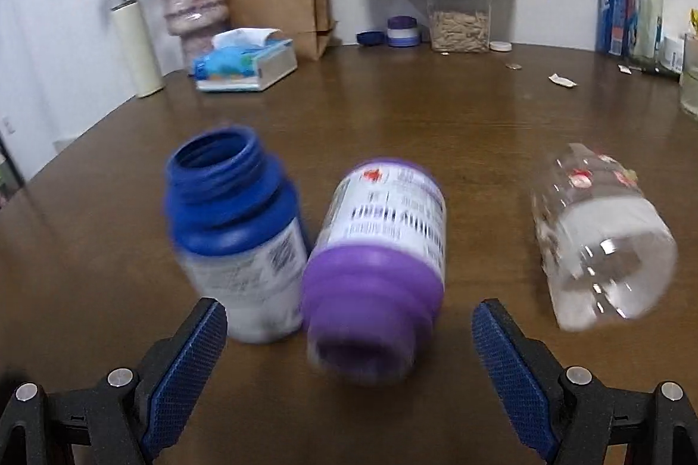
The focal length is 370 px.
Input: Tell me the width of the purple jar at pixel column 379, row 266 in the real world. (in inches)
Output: 2.3
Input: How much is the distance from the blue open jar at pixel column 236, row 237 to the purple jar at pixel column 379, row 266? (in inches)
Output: 2.2
